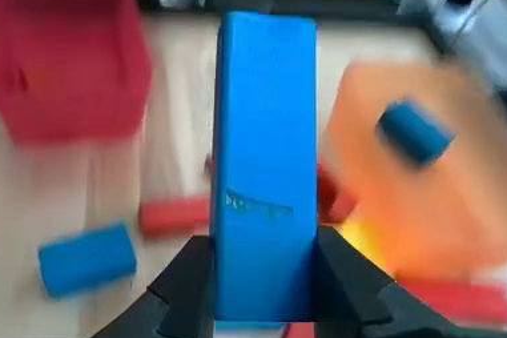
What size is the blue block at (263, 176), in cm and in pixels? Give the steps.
Actual size ≈ 7.1 cm
Edges: (263, 15), (263, 321)
Size in pixels = 321 - 15 = 306 px
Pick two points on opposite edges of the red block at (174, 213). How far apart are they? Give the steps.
Actual size ≈ 2.7 cm
Edges: (173, 198), (176, 233)
Size in pixels = √((176 - 173)² + (233 - 198)²) = 35 px
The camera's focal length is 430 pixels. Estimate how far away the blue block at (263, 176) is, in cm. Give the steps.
Depth = focal length · actual size / size in pixels = 430 · 7.1 / 306 = 10.0 cm
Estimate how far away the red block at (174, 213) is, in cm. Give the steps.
Depth = focal length · actual size / size in pixels = 430 · 2.7 / 35 = 33.2 cm
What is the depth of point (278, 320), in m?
0.094
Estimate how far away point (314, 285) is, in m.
0.078
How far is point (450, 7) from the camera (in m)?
2.136
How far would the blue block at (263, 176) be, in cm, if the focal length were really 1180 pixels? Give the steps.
Depth = focal length · actual size / size in pixels = 1180 · 7.1 / 306 = 27.4 cm
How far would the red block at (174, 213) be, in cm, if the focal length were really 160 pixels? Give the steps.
Depth = focal length · actual size / size in pixels = 160 · 2.7 / 35 = 12.3 cm
